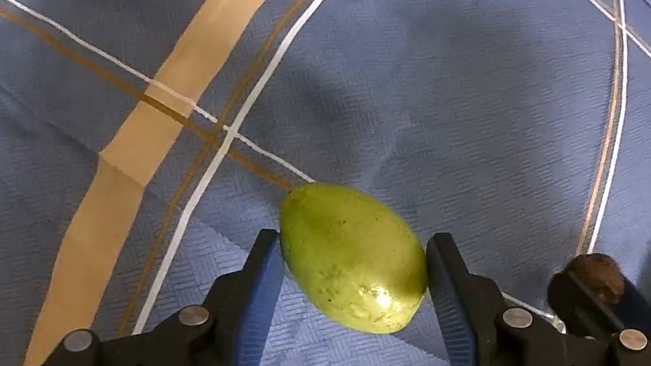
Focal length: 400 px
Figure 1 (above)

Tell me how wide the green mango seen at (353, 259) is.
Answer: around 4.8 centimeters
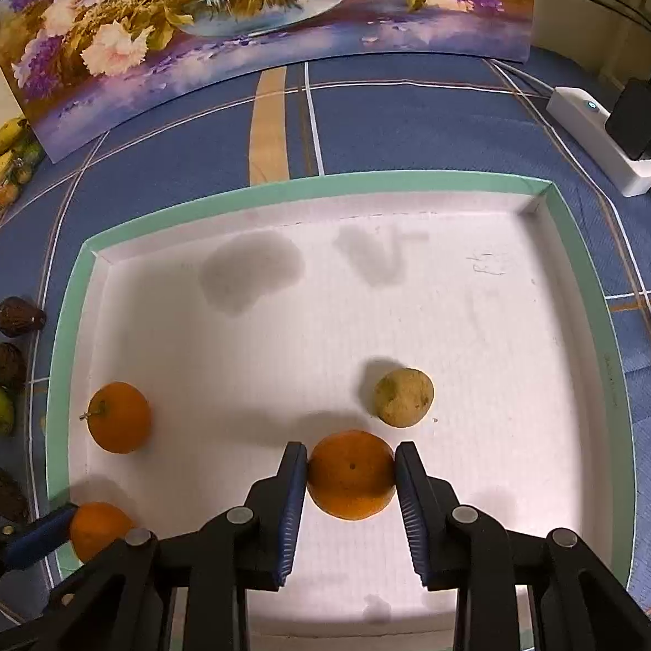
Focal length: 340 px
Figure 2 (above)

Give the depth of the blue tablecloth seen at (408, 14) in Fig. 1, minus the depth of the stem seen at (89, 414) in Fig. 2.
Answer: 7.6 centimeters
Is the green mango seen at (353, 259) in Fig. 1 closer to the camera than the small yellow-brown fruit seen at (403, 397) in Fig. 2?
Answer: yes
